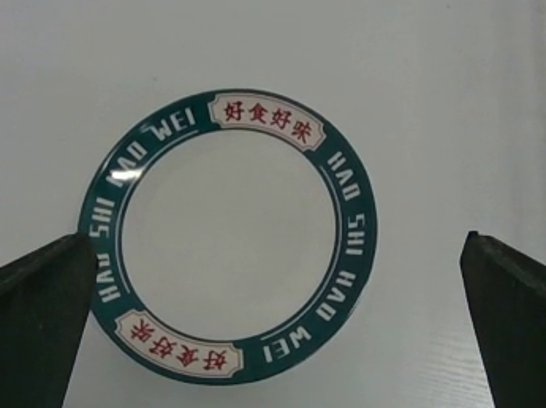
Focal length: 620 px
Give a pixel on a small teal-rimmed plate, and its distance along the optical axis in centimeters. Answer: (227, 242), 38.2 cm
